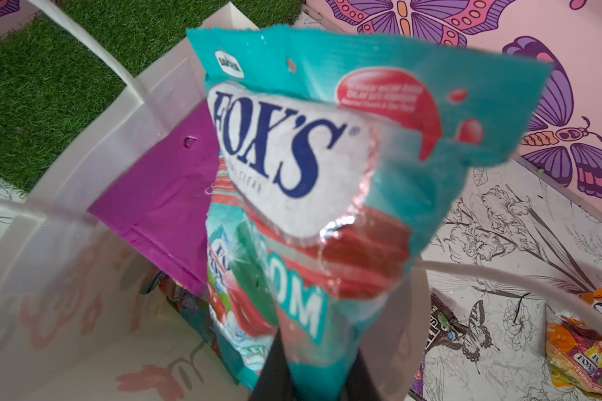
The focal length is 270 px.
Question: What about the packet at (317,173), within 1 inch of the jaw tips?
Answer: No

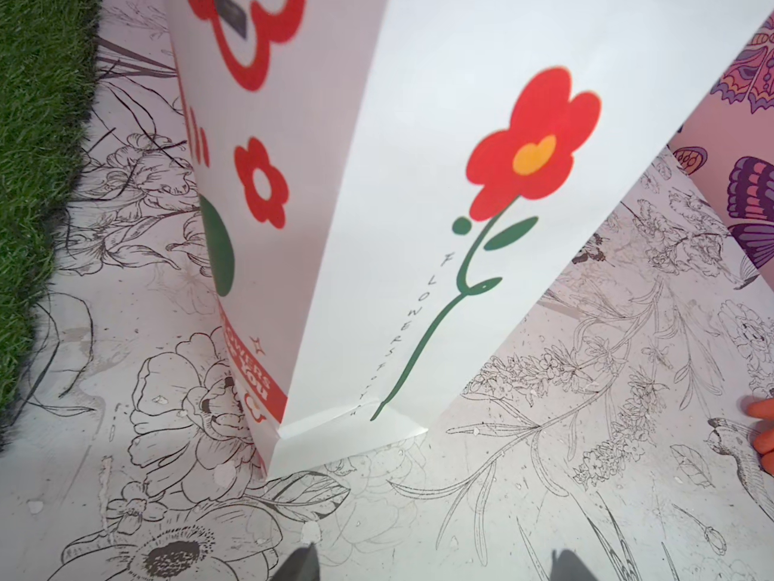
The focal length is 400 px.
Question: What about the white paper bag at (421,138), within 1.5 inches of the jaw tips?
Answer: No

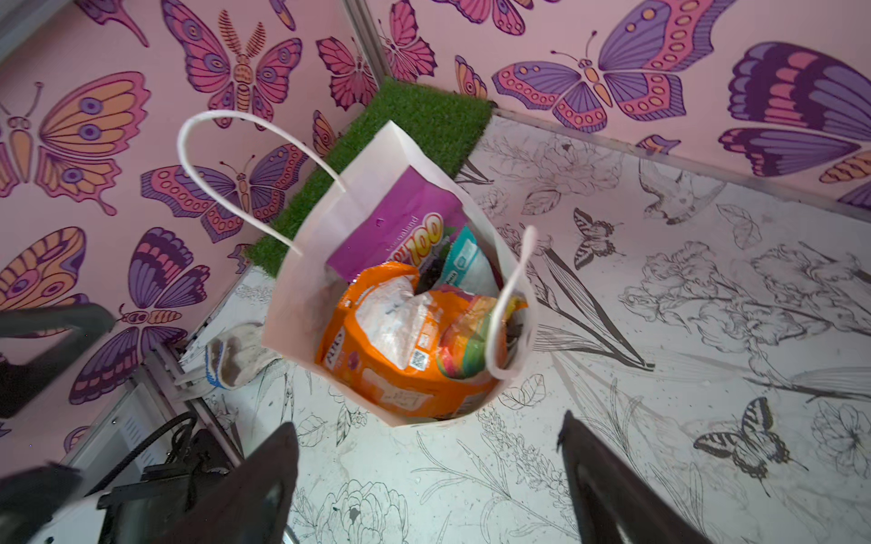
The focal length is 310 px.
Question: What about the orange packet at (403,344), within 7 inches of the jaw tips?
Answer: Yes

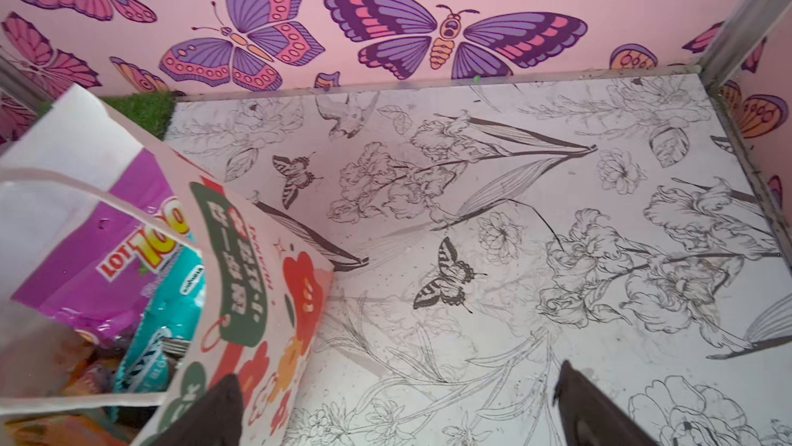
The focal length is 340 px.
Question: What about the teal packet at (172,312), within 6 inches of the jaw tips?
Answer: No

